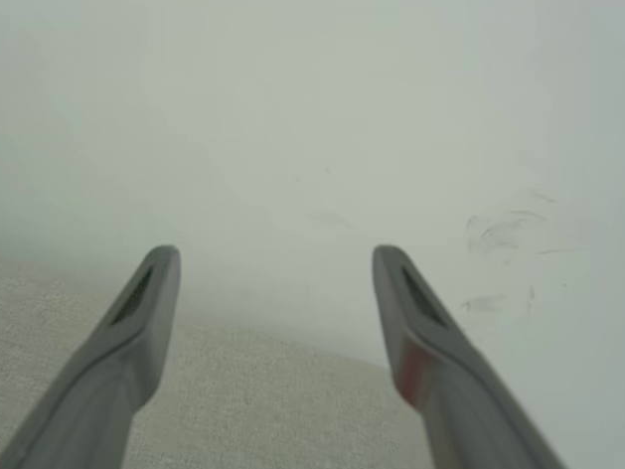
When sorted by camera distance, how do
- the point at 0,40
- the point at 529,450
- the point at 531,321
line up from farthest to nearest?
the point at 531,321, the point at 0,40, the point at 529,450

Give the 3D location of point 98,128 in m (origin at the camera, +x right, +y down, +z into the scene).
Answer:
(-0.238, -0.118, 0.518)

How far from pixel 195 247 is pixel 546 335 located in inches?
17.64

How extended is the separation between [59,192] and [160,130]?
147mm

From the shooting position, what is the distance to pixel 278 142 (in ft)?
1.736

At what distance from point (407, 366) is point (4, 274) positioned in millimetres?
384

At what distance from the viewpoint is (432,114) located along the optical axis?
522 millimetres

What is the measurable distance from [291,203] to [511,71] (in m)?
0.265

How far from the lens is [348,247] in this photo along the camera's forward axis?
577 millimetres

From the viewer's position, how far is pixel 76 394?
6.9 cm

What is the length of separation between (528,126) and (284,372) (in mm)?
362

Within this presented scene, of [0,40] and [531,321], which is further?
[531,321]

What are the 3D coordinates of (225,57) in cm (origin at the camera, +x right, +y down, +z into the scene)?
(-9.2, -18.4, 49.5)

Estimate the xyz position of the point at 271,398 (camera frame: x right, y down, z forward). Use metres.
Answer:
(-0.030, 0.120, 0.352)

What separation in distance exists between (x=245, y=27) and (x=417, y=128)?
0.682 feet

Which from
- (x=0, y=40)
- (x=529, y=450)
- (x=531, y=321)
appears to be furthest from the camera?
(x=531, y=321)

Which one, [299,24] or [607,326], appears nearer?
[299,24]

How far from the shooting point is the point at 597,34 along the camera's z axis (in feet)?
1.627

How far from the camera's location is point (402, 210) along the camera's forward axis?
56.0 centimetres

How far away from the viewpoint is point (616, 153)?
1.775 ft

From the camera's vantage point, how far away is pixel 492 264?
1.930 ft

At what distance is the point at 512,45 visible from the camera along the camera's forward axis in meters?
0.498

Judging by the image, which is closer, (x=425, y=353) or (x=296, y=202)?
(x=425, y=353)
